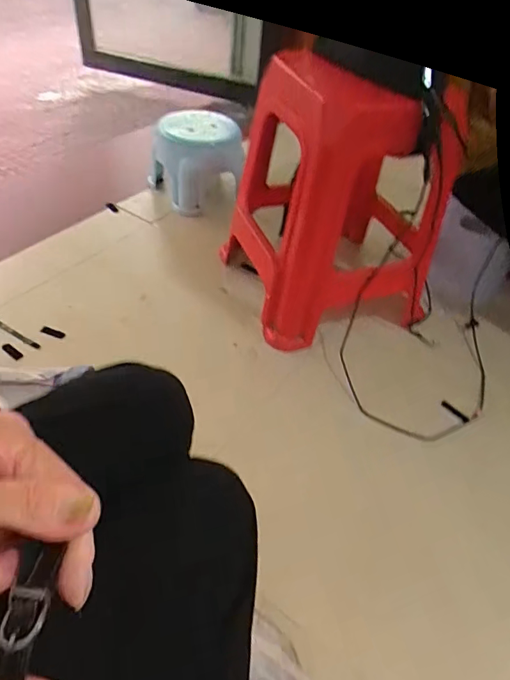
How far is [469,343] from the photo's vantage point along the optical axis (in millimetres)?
1096

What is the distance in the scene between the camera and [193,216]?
1346 millimetres

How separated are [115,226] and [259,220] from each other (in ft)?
1.22

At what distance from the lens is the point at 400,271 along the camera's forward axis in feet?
3.30

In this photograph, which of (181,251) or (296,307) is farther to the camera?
(181,251)

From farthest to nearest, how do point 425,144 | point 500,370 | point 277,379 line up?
point 500,370 → point 277,379 → point 425,144

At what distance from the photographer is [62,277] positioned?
108.1 centimetres

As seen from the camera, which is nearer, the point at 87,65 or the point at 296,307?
the point at 296,307

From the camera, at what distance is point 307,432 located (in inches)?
35.24

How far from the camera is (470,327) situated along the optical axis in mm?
1107

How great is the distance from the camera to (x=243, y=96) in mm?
1566

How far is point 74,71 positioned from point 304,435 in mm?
1760

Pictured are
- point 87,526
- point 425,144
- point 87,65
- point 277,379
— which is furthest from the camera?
point 87,65

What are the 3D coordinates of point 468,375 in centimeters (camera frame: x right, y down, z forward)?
(48.4, 8.1, 107.6)

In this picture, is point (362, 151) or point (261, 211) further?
point (261, 211)

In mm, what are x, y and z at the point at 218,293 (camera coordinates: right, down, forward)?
(-87, -113, 1139)

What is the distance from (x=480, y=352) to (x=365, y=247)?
17.90 inches

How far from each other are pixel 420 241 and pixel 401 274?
7.7 cm

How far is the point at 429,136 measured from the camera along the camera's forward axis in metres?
0.82

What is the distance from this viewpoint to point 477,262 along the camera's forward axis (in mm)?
1118

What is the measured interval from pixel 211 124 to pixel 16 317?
751 mm

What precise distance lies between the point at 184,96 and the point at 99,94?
359 mm

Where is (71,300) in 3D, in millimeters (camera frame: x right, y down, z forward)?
(-401, -86, 1037)
